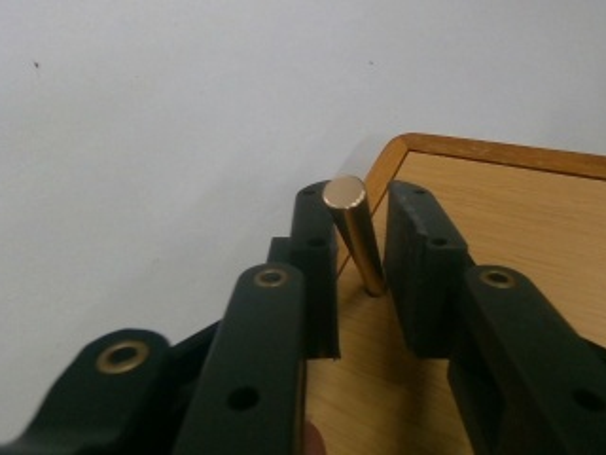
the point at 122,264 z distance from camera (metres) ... 0.127
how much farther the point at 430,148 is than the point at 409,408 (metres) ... 0.048
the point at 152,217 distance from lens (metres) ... 0.134
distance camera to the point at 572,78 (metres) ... 0.203
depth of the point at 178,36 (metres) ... 0.167
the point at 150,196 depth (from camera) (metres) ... 0.137
